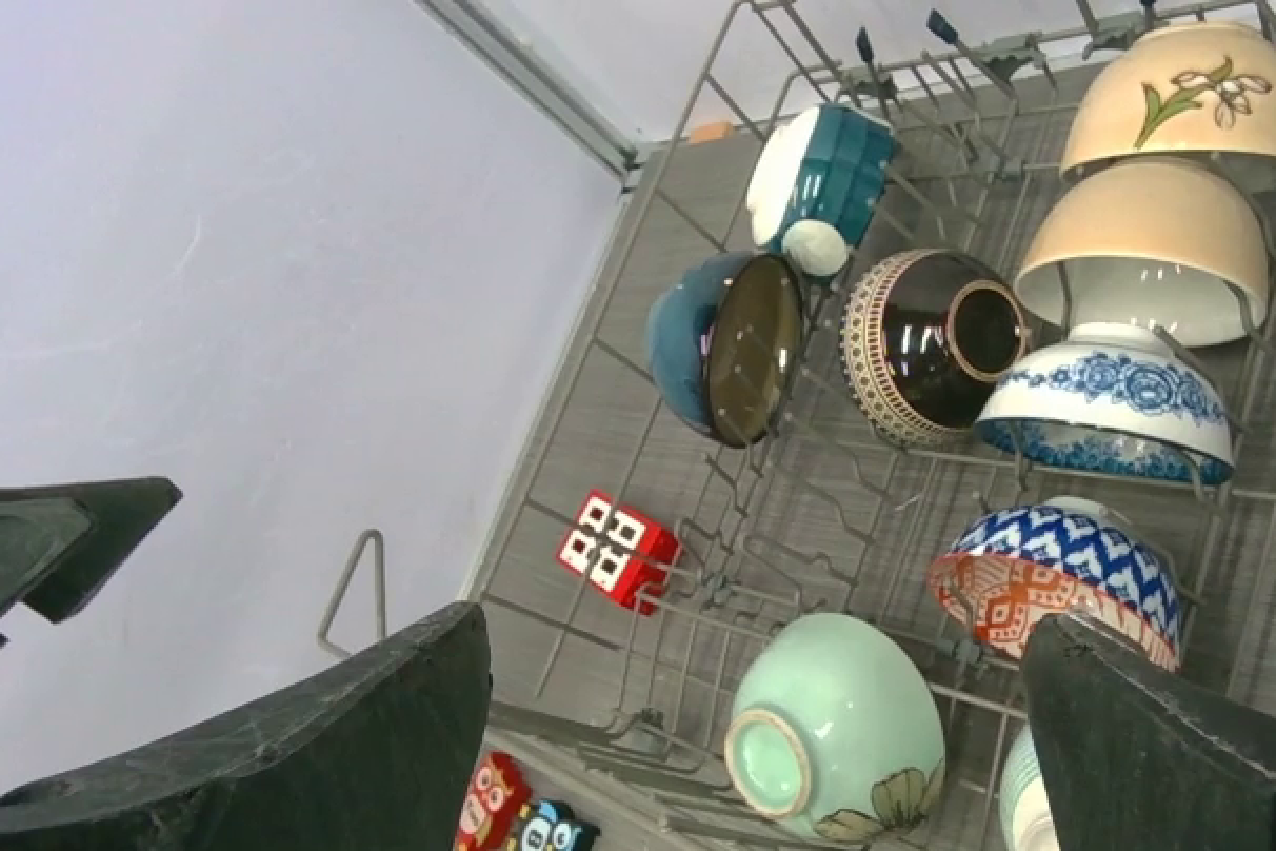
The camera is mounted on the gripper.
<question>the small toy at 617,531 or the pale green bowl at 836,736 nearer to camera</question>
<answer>I'd say the pale green bowl.</answer>
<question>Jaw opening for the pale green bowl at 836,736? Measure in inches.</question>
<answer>Roughly 3.9 in.</answer>
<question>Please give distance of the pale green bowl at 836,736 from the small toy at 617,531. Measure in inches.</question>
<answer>12.6 in or so.</answer>
